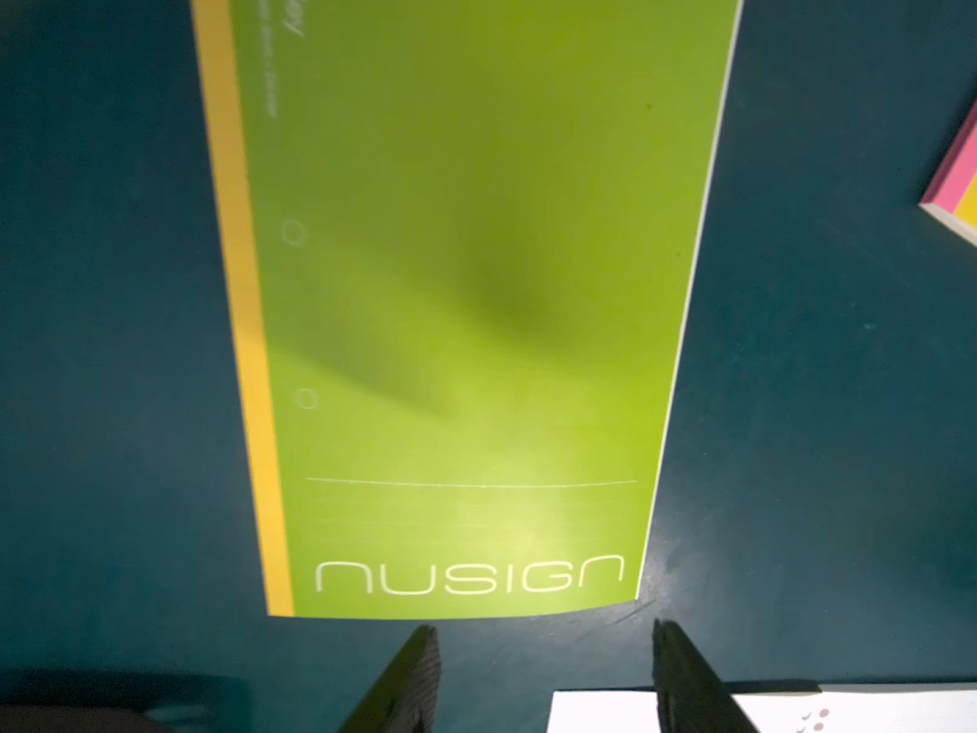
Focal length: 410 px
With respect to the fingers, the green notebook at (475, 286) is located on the left.
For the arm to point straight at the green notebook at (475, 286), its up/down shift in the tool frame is 5.2 cm up.
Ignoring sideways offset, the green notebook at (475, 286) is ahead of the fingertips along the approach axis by 8.0 cm.
